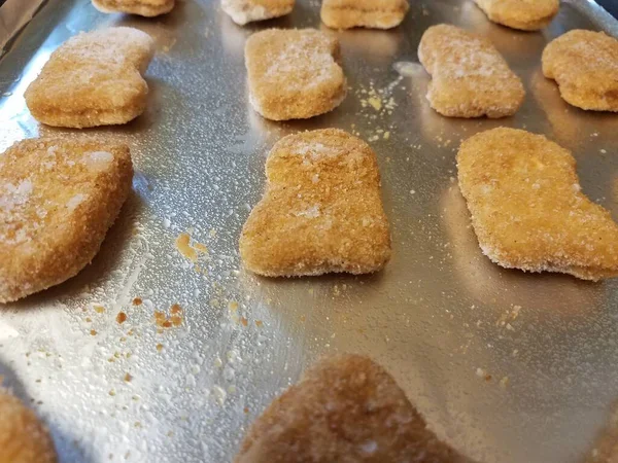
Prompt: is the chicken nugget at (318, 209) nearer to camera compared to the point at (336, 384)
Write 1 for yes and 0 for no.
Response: 0

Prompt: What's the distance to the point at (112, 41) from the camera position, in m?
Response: 0.303 m

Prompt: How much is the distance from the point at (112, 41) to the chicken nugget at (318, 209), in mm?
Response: 103 mm

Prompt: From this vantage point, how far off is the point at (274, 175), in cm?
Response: 26.5 cm

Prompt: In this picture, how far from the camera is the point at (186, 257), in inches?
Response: 10.1 in

